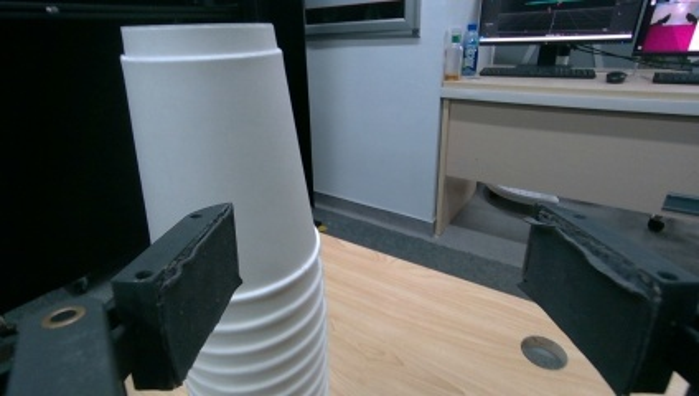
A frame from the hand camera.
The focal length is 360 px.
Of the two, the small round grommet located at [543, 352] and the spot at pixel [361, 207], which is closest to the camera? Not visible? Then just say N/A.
the small round grommet located at [543, 352]
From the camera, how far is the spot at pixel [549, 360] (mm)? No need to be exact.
411 mm
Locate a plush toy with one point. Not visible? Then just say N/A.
N/A
